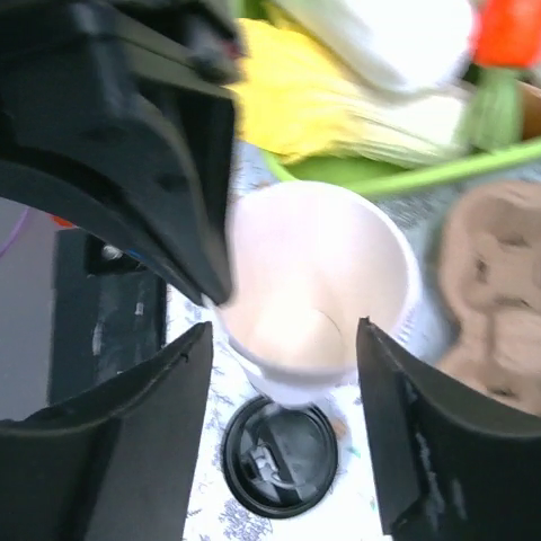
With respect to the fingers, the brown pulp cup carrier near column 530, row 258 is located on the right.
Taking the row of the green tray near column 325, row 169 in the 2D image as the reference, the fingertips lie below it.
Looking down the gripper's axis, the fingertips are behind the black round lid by 0.036 m.
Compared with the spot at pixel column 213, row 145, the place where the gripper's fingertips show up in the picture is lower.
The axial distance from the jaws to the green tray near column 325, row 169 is 0.236 m.
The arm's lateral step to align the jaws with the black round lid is 0.006 m left.
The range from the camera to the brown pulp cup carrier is 0.319 m.
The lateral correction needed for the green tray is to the right.
